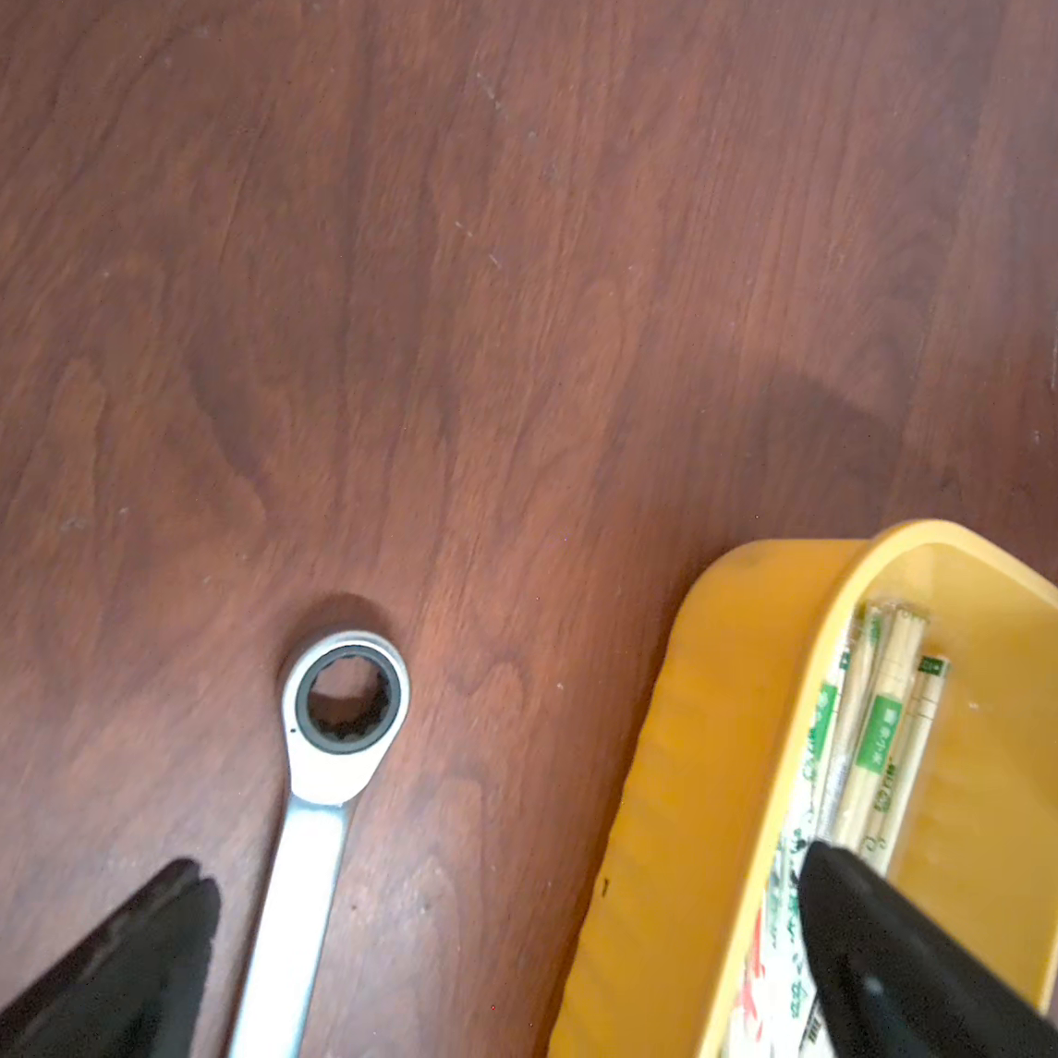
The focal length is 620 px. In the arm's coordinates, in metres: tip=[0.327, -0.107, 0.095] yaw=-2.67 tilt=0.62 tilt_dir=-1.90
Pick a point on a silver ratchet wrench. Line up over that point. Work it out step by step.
Silver ratchet wrench: pixel (323, 747)
Where the gripper would land: (392, 708)
Gap right in the picture ≈ -0.017 m
Gap up in the picture ≈ -0.006 m
Picture right, in the arm's axes = (cos(yaw), sin(yaw)) = (cos(-2.67), sin(-2.67)) = (-0.891, -0.454)
Picture up, in the arm's axes = (-sin(yaw), cos(yaw)) = (0.454, -0.891)
Move = gap right × picture right + gap up × picture up = -0.017 × (-0.891, -0.454) + (-0.006) × (0.454, -0.891) = (0.012, 0.013) m
Target = tip + move = (0.327, -0.107) + (0.012, 0.013) = (0.339, -0.094) m
Length of the move = √(0.012² + 0.013²) = 0.018 m
Already lined up (within 0.02 m)? 0.018 < 0.02, so yes
